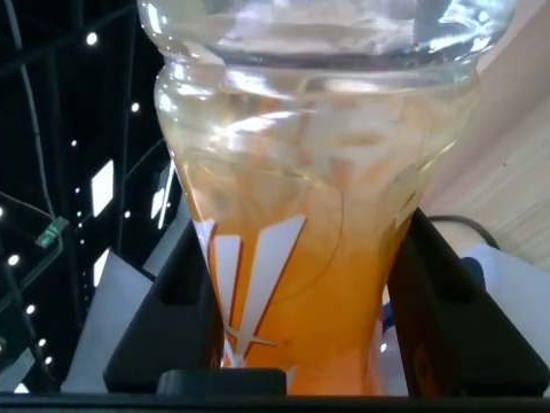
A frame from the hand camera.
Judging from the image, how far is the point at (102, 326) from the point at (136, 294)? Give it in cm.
Just about 15.9 centimetres.
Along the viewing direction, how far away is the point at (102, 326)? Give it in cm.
76.8 centimetres from the camera.
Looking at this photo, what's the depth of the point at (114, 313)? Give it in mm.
That's 725 millimetres.
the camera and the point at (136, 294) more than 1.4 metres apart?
no
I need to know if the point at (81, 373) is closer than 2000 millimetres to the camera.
yes
